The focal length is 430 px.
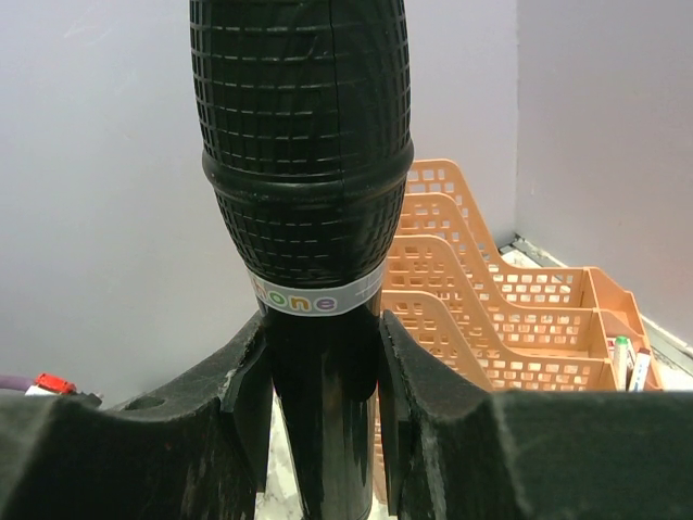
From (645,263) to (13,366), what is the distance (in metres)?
0.900

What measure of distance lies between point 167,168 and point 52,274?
0.205m

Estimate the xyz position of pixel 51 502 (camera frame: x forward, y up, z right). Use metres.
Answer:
(0.038, -0.022, -0.027)

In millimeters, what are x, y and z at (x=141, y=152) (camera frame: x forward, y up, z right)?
(512, 130, -247)

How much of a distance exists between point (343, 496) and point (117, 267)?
1.766 feet

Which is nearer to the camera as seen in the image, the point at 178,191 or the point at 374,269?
the point at 374,269

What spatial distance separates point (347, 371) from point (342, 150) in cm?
5.8

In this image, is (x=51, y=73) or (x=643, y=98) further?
(x=643, y=98)

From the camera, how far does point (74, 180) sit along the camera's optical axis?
0.498m

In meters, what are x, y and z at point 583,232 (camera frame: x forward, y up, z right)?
(0.675, 0.044, 0.380)

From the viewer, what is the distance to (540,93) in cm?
63.6

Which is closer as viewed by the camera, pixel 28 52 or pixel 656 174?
pixel 28 52

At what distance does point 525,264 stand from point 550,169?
174 mm

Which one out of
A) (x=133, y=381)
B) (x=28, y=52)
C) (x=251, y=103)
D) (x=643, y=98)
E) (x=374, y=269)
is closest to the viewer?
(x=251, y=103)

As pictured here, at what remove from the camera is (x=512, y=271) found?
2.074 feet

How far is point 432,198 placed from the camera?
1.624 feet

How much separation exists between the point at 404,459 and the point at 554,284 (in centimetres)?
62.6

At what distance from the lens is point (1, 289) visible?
532mm

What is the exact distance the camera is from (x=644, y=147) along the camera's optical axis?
51.5cm

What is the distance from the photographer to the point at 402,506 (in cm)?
8.7

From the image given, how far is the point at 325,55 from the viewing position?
0.062 metres

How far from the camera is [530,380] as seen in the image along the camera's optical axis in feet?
1.760

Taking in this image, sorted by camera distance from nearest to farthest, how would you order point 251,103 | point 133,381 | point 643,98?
point 251,103
point 643,98
point 133,381
